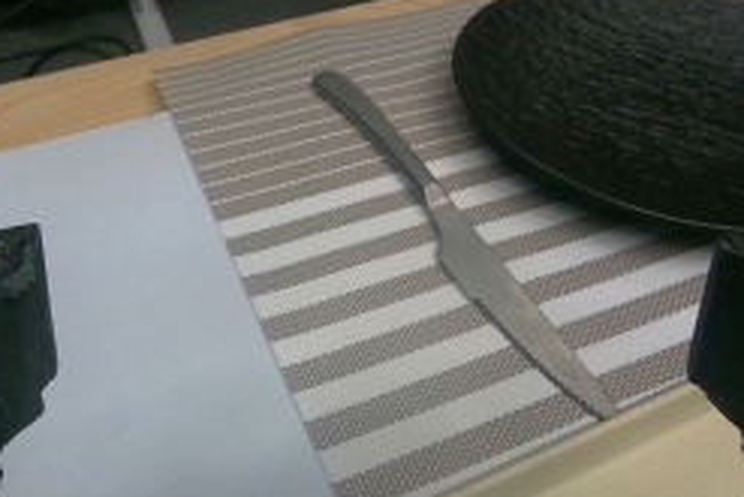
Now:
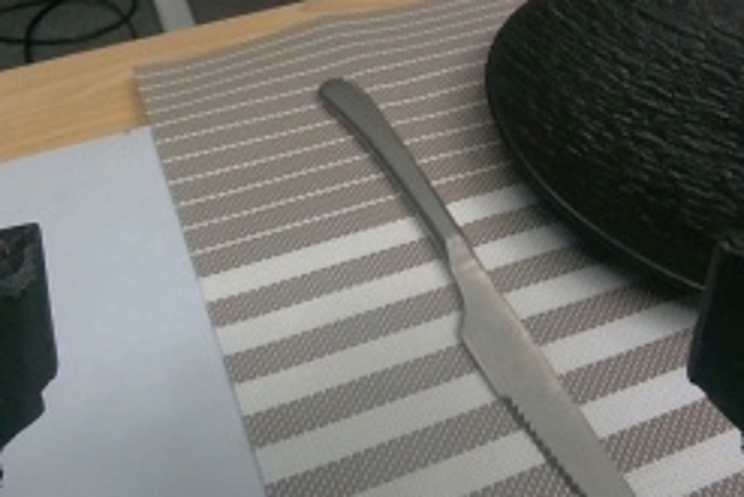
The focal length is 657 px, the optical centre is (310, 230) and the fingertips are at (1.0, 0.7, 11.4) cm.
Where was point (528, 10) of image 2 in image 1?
[487, 12]
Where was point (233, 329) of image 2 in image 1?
[249, 258]
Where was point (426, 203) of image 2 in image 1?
[406, 161]
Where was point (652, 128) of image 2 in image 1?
[592, 101]
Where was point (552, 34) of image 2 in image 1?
[508, 31]
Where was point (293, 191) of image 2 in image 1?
[294, 156]
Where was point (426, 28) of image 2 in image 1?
[400, 34]
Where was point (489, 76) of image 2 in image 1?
[456, 64]
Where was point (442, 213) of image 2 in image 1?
[420, 168]
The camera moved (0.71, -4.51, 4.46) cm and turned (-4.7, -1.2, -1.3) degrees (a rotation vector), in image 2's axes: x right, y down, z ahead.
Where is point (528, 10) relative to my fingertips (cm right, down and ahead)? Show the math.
Same point in image 1: (487, 12)
Lens distortion: small
With the camera's turn undone = (487, 12) rotated by (4.7, 1.2, 1.3) degrees = (513, -47)
Shift in y = -47 - 10 = -57 px
Pixels from centre = -47 - 230 = -277 px
Depth = (focal length * move down - pixels from centre * move ahead) / shift = (657 * (-4.51) - (-277) * 4.46) / (-57) = (-2963.07 - (-1235.42)) / (-57) = -1727.65 / (-57) = 30.3 cm
Right of the camera = (x - centre x) * depth / focal length = (528 - 310) * 30.3 / 657 = 10.1 cm
Down from the camera = (y - centre y) * depth / focal length = (10 - 230) * 30.3 / 657 = -10.1 cm
Offset = (right, down, depth) - fingertips = (10.1, -10.1, 30.3) - (1.0, 0.7, 11.4) = (9.1, -10.8, 18.9) cm
Would closing now pinch that exact spot? no
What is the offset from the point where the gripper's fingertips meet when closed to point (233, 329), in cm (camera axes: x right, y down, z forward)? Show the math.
Same point in image 1: (249, 258)
Lens distortion: small
With the camera's turn undone = (249, 258) rotated by (4.7, 1.2, 1.3) degrees = (263, 203)
Shift in y = 203 - 329 = -126 px
Pixels from centre = 203 - 230 = -27 px
Depth = (focal length * move down - pixels from centre * move ahead) / shift = (657 * (-4.51) - (-27) * 4.46) / (-126) = (-2963.07 - (-120.42)) / (-126) = -2842.65 / (-126) = 22.6 cm
Right of the camera = (x - centre x) * depth / focal length = (233 - 310) * 22.6 / 657 = -2.6 cm
Down from the camera = (y - centre y) * depth / focal length = (329 - 230) * 22.6 / 657 = 3.4 cm
Offset = (right, down, depth) - fingertips = (-2.6, 3.4, 22.6) - (1.0, 0.7, 11.4) = (-3.6, 2.7, 11.2) cm
Would closing now pinch that exact spot? no
